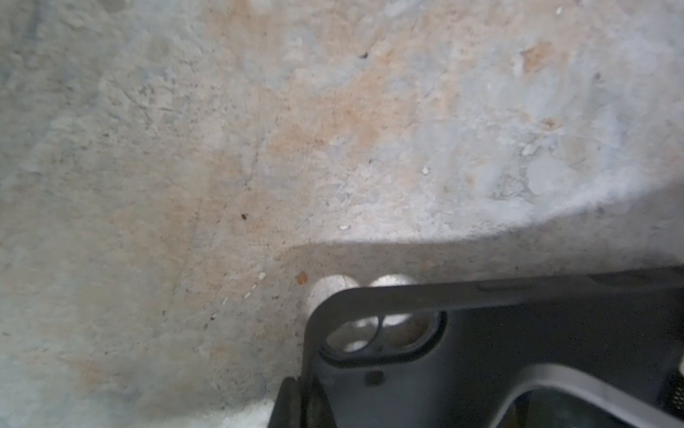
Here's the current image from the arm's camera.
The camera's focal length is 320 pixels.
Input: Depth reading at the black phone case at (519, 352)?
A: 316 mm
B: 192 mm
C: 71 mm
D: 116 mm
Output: D: 116 mm
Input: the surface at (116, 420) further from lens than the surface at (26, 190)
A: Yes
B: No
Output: A: Yes
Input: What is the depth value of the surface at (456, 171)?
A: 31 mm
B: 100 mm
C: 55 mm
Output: B: 100 mm
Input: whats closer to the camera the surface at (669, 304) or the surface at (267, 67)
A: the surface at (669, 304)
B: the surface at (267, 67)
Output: B: the surface at (267, 67)
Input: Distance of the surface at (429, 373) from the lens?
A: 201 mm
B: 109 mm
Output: B: 109 mm
